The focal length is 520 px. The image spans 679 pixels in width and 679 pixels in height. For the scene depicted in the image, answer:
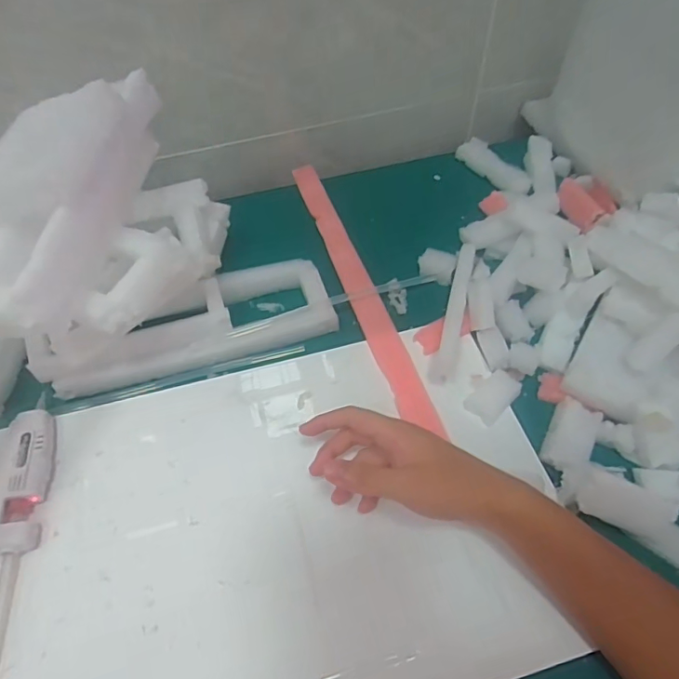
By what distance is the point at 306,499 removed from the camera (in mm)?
421

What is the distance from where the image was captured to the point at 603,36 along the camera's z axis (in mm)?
538

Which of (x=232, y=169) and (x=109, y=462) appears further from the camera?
(x=232, y=169)

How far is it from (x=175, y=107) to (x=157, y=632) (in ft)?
1.708

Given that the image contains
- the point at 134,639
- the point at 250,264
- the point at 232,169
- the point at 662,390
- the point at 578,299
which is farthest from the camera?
the point at 232,169

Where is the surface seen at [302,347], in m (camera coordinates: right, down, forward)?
(-0.037, 0.008, 0.528)

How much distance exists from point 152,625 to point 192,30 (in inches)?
21.92

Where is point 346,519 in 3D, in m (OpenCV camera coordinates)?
(0.006, 0.143, 0.412)

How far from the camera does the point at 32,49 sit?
51.0 centimetres

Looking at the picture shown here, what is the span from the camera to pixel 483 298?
50.4 cm

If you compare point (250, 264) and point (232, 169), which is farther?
point (232, 169)

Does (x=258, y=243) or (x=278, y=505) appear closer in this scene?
(x=278, y=505)

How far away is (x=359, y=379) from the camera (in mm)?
500

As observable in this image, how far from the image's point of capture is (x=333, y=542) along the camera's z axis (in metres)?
0.403

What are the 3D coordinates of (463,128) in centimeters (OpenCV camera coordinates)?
(17.8, -30.2, 74.6)

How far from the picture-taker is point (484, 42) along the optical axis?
2.178ft

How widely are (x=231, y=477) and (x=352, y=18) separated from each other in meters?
0.511

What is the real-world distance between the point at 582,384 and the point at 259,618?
335mm

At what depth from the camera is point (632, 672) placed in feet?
1.086

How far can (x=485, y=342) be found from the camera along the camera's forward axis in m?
0.503

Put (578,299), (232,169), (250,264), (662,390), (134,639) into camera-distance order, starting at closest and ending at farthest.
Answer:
(134,639) < (662,390) < (578,299) < (250,264) < (232,169)

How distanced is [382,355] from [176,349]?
20.1cm

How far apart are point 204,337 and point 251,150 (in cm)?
32.9
